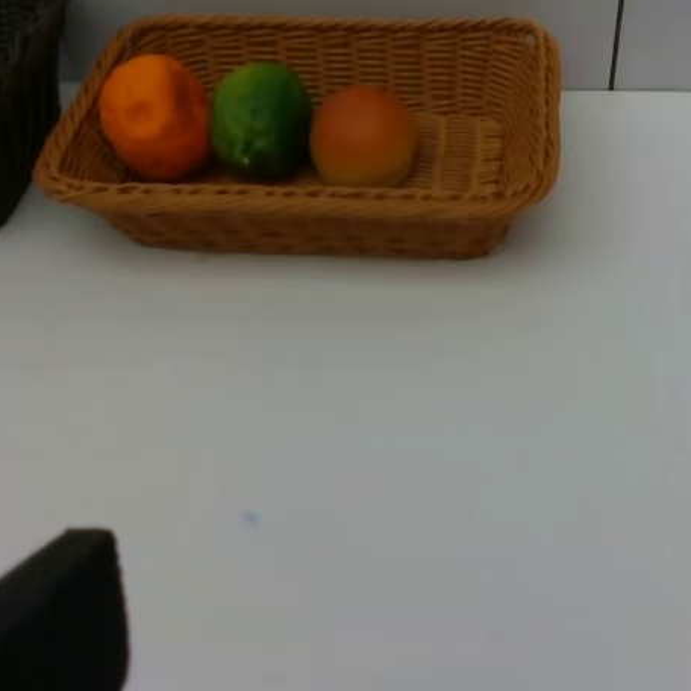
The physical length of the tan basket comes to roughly 291 mm.
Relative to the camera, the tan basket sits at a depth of 521 mm.
